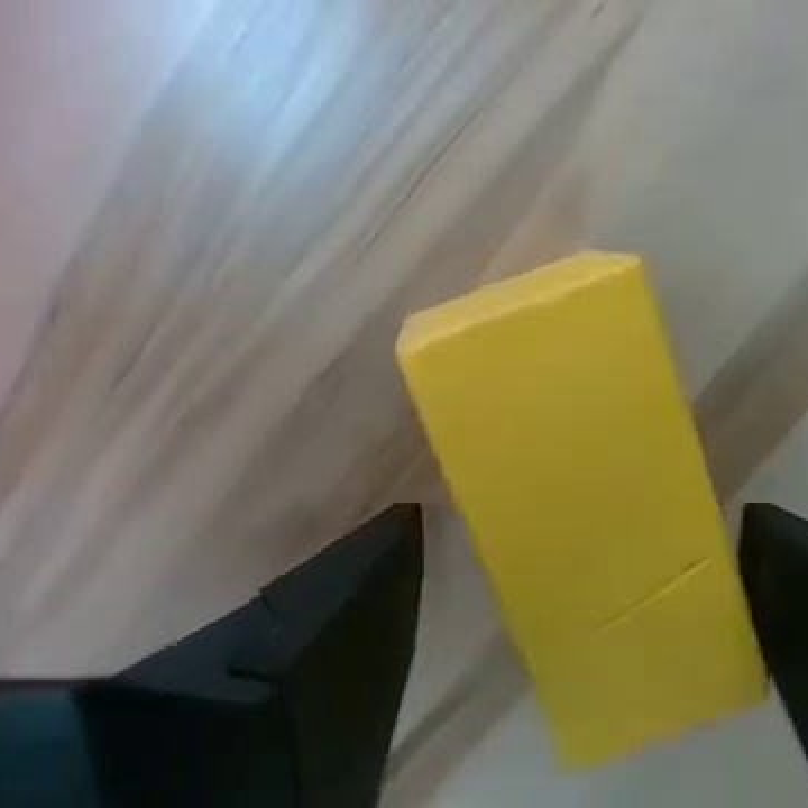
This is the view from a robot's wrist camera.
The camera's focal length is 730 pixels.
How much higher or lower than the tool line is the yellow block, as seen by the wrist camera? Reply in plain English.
Roughly 1.8 centimeters up.
